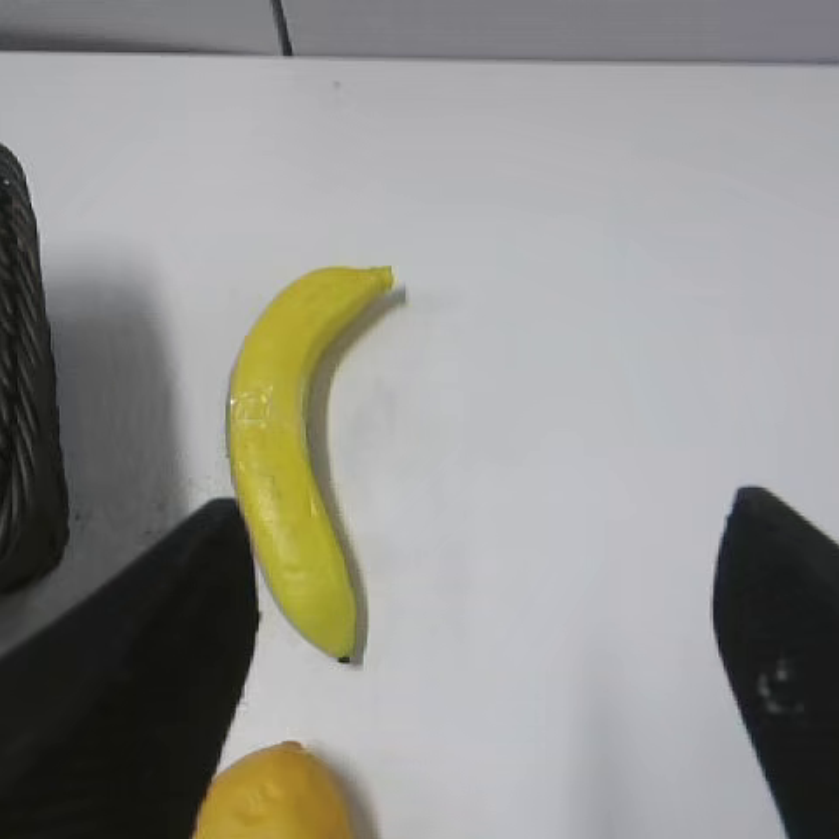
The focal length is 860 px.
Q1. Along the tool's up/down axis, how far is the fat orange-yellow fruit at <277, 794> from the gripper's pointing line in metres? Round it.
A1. down 0.16

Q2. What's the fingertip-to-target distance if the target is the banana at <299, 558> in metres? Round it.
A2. 0.22

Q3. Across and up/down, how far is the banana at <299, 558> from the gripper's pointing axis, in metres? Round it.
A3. left 0.07 and down 0.12

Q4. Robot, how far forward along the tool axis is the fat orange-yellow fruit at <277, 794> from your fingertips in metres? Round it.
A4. 0.10

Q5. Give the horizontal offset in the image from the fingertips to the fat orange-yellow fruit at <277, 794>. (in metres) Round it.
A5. left 0.07

